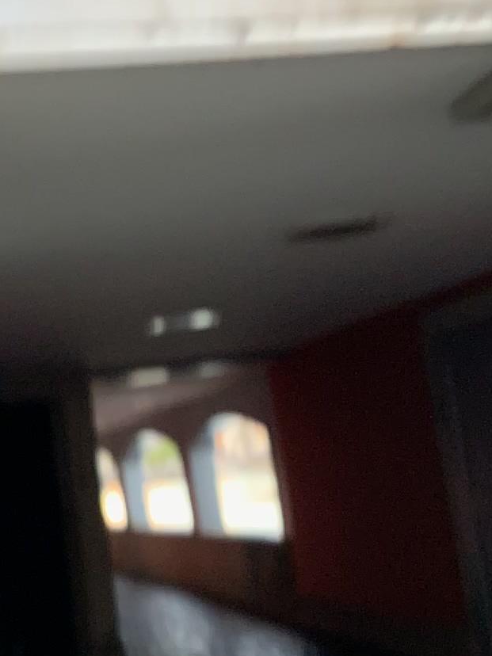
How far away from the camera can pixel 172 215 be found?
4.14 metres

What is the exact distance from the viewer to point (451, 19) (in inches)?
98.6

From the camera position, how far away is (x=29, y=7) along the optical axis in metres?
2.25

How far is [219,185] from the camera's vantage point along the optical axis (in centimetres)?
379

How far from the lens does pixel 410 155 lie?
12.1ft
